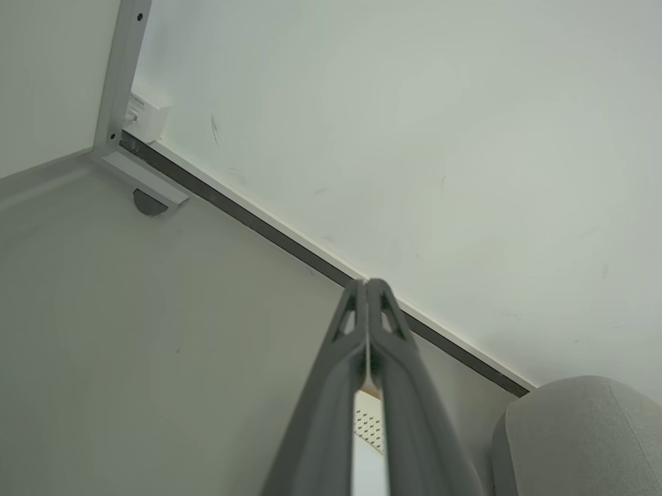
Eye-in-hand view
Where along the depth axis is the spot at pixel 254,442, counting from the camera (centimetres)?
That's 50.7cm.
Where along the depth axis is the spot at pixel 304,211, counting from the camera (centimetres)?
That's 81.0cm.
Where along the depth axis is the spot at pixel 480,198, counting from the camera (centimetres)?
That's 69.1cm.
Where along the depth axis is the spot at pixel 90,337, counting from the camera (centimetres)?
That's 50.7cm.
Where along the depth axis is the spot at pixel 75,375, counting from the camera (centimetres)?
That's 46.3cm.
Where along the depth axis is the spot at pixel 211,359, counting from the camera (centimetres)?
That's 57.3cm.
